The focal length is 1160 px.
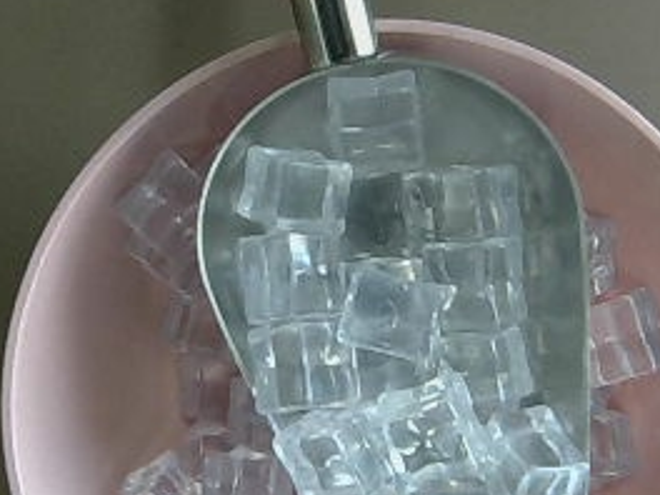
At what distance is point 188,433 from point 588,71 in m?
0.186

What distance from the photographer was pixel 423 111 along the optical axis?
0.300 metres

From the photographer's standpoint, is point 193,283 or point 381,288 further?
point 193,283

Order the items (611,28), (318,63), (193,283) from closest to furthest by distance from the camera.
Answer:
1. (318,63)
2. (193,283)
3. (611,28)

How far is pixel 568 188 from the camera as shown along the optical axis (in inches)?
11.29

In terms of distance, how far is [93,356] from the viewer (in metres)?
0.337

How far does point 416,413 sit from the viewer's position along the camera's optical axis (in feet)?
1.009

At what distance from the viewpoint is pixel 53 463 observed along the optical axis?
0.311 m

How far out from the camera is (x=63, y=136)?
1.293 ft

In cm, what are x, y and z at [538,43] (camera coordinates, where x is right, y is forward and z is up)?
(7.2, 40.8, 7.1)

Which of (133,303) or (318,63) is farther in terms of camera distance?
(133,303)

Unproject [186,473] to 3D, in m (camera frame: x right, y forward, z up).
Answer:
(-0.044, 0.347, -0.069)

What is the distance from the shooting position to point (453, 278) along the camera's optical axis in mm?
312

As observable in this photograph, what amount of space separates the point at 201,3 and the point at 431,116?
132 mm

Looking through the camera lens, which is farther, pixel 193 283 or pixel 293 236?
pixel 193 283

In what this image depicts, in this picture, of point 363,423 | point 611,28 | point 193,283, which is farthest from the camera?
point 611,28

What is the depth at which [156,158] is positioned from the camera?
32.1cm

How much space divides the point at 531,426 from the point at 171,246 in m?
0.112

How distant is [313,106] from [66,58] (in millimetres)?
137

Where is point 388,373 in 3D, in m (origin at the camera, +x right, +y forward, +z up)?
(0.016, 0.309, -0.034)

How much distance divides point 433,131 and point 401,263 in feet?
0.119

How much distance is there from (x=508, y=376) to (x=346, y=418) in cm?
4.5

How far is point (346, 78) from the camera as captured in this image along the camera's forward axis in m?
0.284
